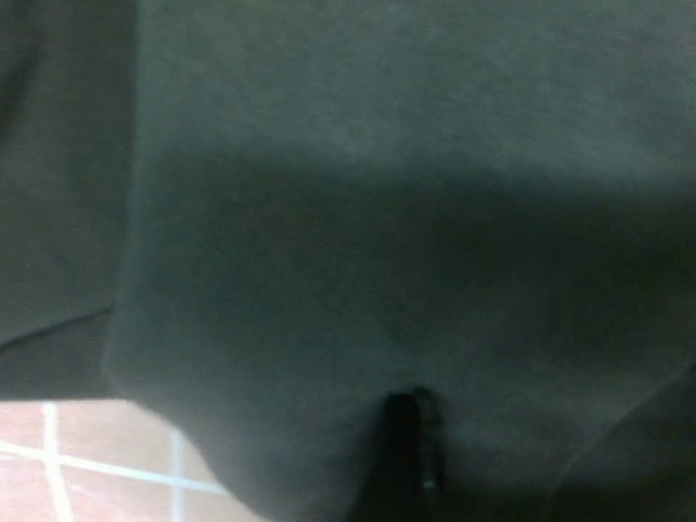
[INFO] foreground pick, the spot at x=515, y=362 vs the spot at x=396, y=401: The spot at x=396, y=401
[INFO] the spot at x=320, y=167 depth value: 0.122 metres
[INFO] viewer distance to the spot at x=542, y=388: 0.127 metres
